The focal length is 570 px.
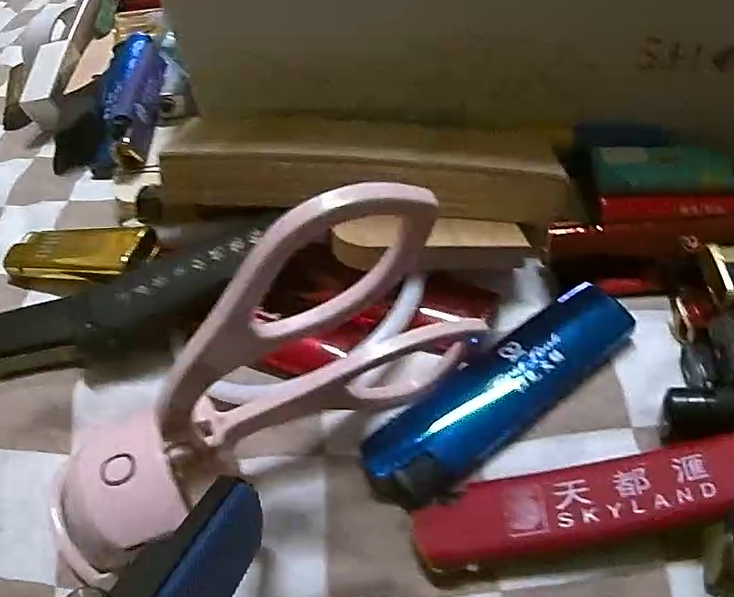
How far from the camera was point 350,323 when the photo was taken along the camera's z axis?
156mm

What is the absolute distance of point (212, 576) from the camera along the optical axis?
0.091 meters

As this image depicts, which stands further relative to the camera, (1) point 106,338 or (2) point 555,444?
(1) point 106,338

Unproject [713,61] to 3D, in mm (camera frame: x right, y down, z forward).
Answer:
(112, -83, 152)

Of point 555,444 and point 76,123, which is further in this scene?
point 76,123

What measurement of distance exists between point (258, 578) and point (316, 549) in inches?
0.64

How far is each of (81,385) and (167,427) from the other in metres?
0.054

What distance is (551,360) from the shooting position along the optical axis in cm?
13.6

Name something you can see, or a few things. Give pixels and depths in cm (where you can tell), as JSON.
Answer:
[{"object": "blue lighter", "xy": [498, 393], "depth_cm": 13.3}, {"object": "pink eyelash curler", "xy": [258, 352]}, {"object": "red SKYLAND lighter", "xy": [584, 502], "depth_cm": 11.0}]

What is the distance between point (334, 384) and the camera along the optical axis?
12.5 centimetres

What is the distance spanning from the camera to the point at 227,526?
0.326 feet

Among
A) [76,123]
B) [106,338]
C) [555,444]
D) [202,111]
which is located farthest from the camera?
[76,123]

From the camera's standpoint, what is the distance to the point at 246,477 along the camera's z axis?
138 millimetres

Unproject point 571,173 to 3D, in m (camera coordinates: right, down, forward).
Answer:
(0.068, -0.043, 0.178)

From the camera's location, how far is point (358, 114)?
0.182 metres

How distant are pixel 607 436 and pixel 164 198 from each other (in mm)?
146

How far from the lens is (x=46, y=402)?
0.153 meters

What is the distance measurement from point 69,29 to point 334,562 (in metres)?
0.299
